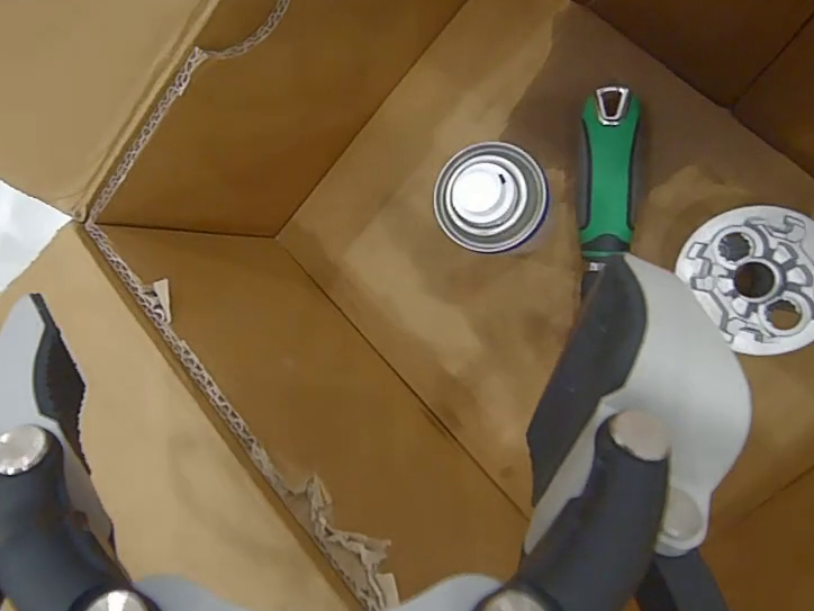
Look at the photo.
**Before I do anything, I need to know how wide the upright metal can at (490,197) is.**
Edge to edge, the upright metal can at (490,197) spans 4.4cm.

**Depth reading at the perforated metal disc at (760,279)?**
Along the camera's viewing axis, the perforated metal disc at (760,279) is 20.4cm out.

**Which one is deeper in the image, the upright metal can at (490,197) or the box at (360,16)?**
Looking at the box at (360,16) and the upright metal can at (490,197), the one further back is the box.

